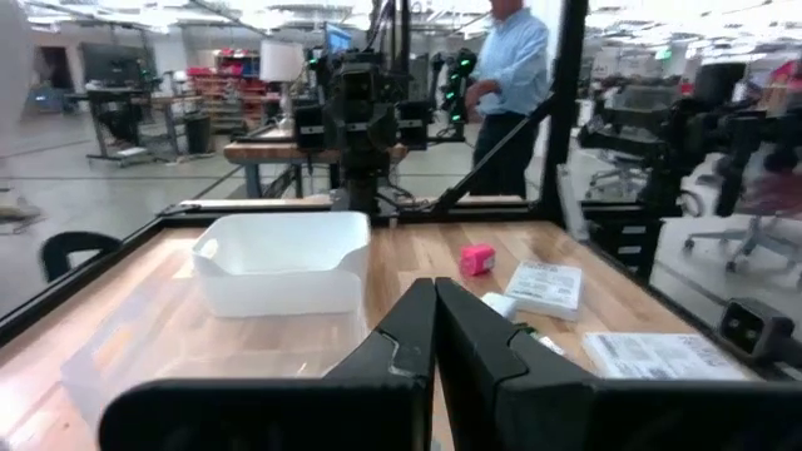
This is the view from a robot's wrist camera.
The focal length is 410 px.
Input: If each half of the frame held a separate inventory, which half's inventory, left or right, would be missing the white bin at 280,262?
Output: right
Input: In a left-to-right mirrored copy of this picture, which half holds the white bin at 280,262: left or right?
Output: right
